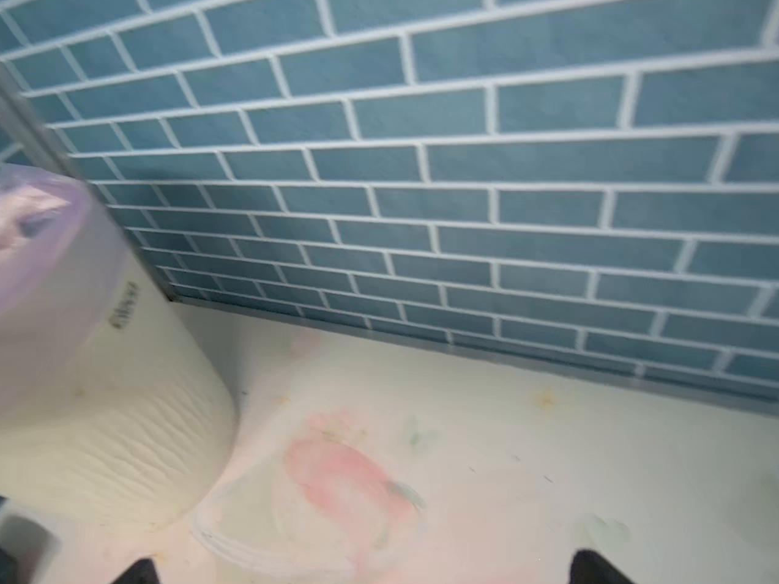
Do we move right or left to line up with the cream ribbed bin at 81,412? Answer in JSON.
=> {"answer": "left"}
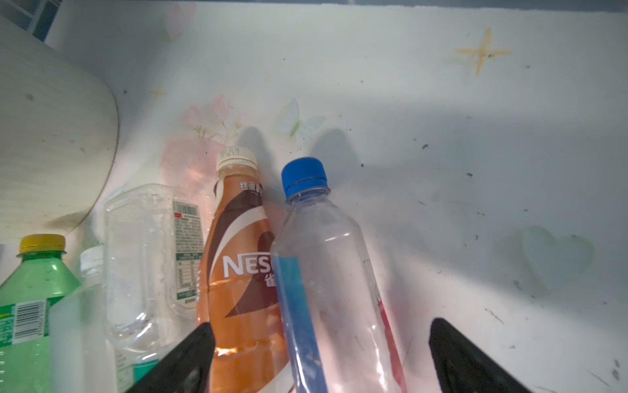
Do we move right or left to line up with the brown-labelled bottle at 237,272? Answer in JSON.
=> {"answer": "left"}
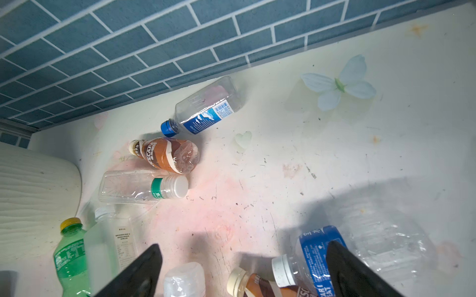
Do we move right or left to line up with the blue-labelled bottle at 316,254? Answer in JSON.
=> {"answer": "right"}
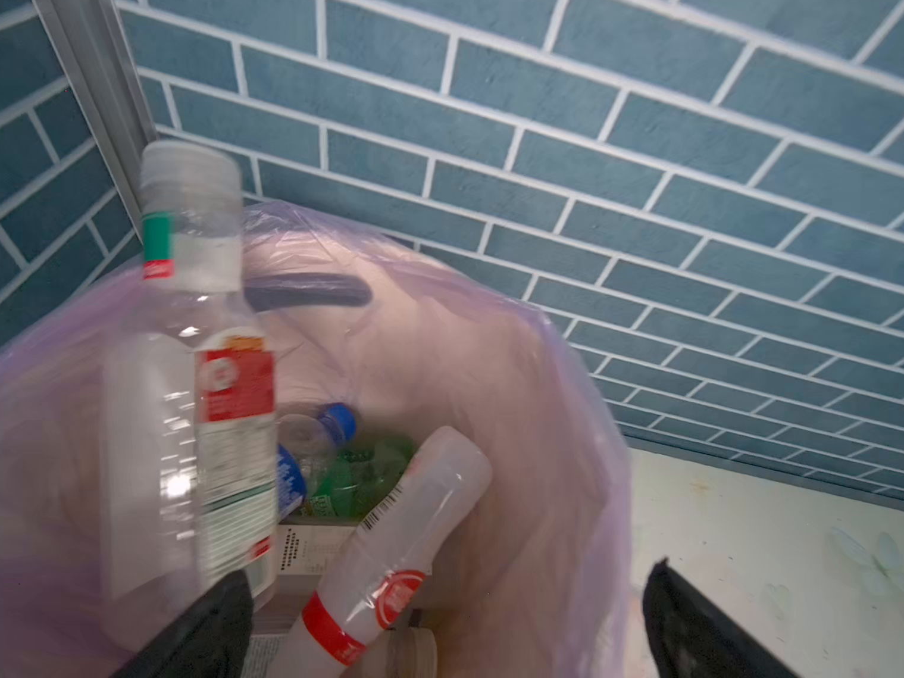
Do we move right or left to line up with the red-label bottle at 211,397? Answer in JSON.
=> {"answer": "left"}
